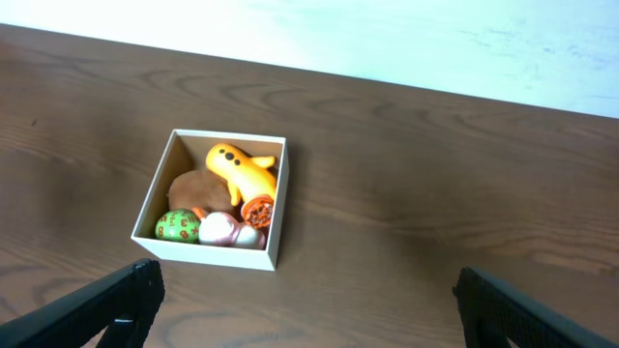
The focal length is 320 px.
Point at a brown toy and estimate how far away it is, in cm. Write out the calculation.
Location: (198, 188)
Edges: (169, 189), (228, 192)
Span in the image = √((228 - 169)² + (192 - 189)²) = 59 px
Physical span ≈ 8.7 cm
Depth = focal length × physical span / span in the image = 320 × 8.7 / 59 = 47.2 cm
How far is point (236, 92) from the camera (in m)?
0.686
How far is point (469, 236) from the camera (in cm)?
51.7
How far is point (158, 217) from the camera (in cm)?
46.4
